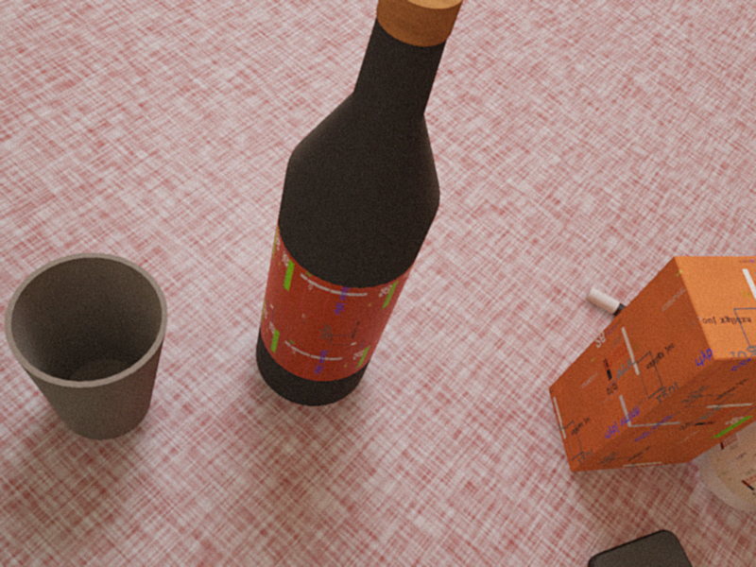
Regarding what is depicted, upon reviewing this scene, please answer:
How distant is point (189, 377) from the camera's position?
500 millimetres

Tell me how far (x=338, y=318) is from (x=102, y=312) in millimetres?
147

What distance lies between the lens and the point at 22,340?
1.315 ft

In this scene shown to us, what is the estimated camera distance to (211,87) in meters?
0.64

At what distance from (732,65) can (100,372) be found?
0.69 m

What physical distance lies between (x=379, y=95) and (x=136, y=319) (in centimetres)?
22.2

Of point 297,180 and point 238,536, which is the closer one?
point 297,180

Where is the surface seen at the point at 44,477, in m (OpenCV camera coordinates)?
(-0.193, 0.113, 0.449)

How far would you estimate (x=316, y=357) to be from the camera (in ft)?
1.47

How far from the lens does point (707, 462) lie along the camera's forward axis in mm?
534

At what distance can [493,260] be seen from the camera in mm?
603

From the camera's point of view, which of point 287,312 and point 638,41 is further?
point 638,41

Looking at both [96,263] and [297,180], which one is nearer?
[297,180]

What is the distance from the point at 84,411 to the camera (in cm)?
41.2

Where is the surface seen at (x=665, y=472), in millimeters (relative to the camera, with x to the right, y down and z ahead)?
(199, 131, 536)

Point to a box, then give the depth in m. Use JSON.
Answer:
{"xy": [665, 370], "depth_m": 0.417}

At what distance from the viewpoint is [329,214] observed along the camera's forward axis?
34.7cm

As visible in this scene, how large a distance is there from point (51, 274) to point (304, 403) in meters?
0.18
